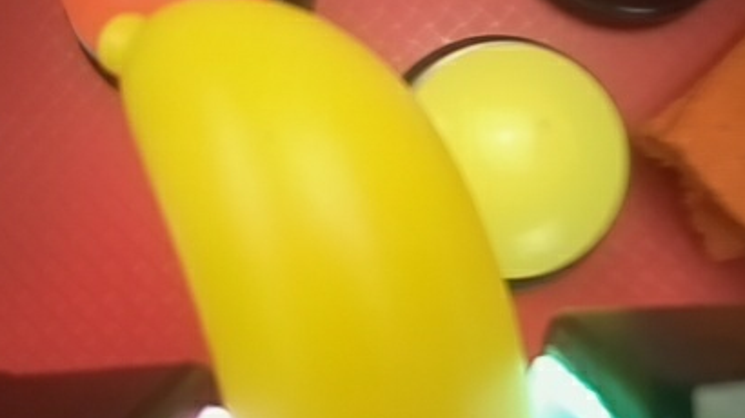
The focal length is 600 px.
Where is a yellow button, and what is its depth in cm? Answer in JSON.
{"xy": [531, 155], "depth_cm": 17.7}
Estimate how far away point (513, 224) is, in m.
0.178
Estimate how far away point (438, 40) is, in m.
0.210
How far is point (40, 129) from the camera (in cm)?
21.1
